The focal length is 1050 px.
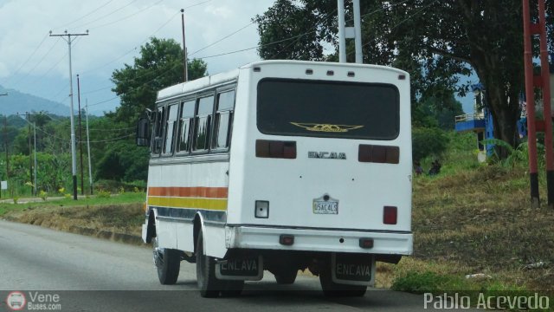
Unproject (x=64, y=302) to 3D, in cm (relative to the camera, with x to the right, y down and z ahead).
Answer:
(-256, 177, 1268)

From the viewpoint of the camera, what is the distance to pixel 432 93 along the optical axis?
1427 inches

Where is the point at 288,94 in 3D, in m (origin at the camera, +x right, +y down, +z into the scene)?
(0.14, -0.76, 12.98)

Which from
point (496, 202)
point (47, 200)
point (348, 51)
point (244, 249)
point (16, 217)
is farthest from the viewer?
point (47, 200)

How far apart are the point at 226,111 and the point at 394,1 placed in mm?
21827

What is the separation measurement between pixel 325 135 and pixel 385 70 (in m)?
1.15

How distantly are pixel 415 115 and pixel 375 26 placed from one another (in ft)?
31.7

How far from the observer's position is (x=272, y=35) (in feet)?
131

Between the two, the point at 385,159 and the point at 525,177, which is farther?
the point at 525,177

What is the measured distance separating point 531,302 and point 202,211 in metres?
4.55

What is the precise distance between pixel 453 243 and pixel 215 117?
6.09 metres

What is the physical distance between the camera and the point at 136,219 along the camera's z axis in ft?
116

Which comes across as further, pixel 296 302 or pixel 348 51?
pixel 348 51

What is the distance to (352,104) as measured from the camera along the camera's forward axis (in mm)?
13109

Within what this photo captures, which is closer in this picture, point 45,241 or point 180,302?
point 180,302

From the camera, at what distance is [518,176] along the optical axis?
27641 mm

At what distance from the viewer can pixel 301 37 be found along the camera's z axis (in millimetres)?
39438

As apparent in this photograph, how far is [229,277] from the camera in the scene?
1308 cm

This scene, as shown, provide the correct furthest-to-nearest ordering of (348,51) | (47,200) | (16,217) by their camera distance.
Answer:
(47,200)
(16,217)
(348,51)

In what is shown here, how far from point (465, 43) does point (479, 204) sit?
12.3 m

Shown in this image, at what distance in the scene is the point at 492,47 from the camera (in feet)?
109

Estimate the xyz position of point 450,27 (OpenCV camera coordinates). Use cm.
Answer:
(574, -425, 3478)

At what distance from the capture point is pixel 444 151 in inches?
3137
